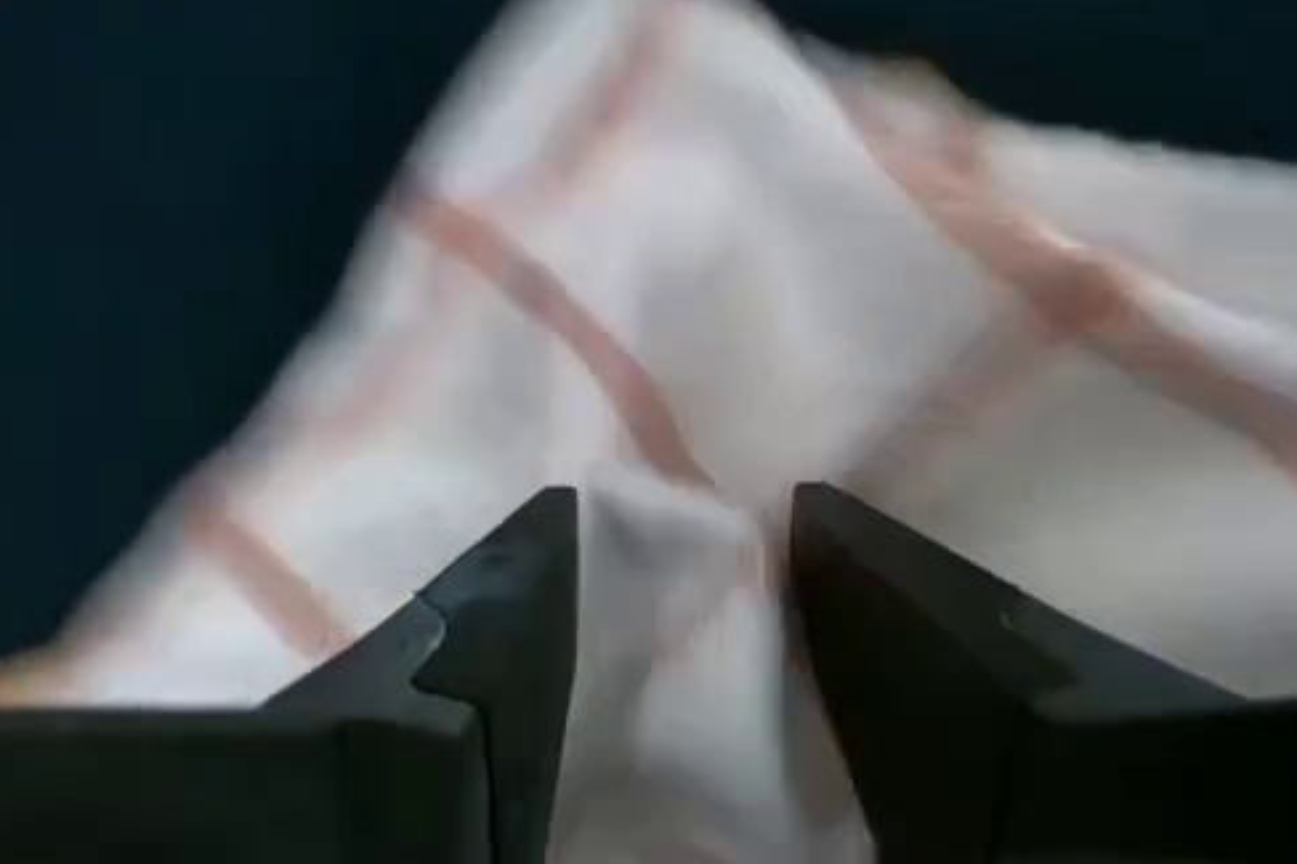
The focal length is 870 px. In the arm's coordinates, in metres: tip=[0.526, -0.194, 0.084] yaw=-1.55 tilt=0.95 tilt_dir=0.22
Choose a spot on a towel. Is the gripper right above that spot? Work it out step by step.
Towel: at (673, 533)
Where the gripper would land: (686, 532)
Gap right in the picture ≈ -0.001 m
Gap up in the picture ≈ -0.001 m
Picture right, in the arm's axes = (cos(yaw), sin(yaw)) = (cos(-1.55), sin(-1.55)) = (0.021, -1.000)
Picture up, in the arm's axes = (-sin(yaw), cos(yaw)) = (1.000, 0.021)
Move = gap right × picture right + gap up × picture up = -0.001 × (0.021, -1.000) + (-0.001) × (1.000, 0.021) = (-0.001, 0.001) m
Target = tip + move = (0.526, -0.194) + (-0.001, 0.001) = (0.525, -0.193) m
Length of the move = √((-0.001)² + 0.001²) = 0.001 m
Lined up (within 0.02 m)? 0.001 < 0.02, so yes
